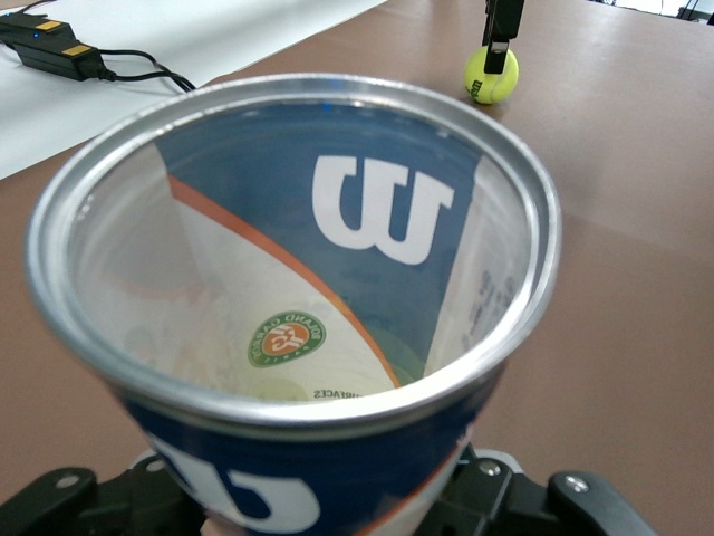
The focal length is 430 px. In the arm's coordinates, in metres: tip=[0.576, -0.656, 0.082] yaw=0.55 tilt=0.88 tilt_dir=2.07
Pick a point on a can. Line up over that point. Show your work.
Can: at (298, 267)
Spot straight below the gripper: (333, 507)
Gap right in the image ≈ -0.012 m
Gap up in the image ≈ 0.026 m
Image right, in the arm's axes = (cos(yaw), sin(yaw)) = (cos(0.55), sin(0.55)) = (0.853, 0.523)
Image up, in the arm's axes = (-sin(yaw), cos(yaw)) = (-0.523, 0.853)
Move = gap right * image right + gap up * image up = -0.012 * (0.853, 0.523) + 0.026 * (-0.523, 0.853) = (-0.024, 0.016) m
Goal = tip + move = (0.576, -0.656) + (-0.024, 0.016) = (0.552, -0.640) m
Length of the move = sqrt((-0.024)^2 + 0.016^2) = 0.029 m
Lined up already (within 0.02 m)? 0.029 >= 0.02, so no
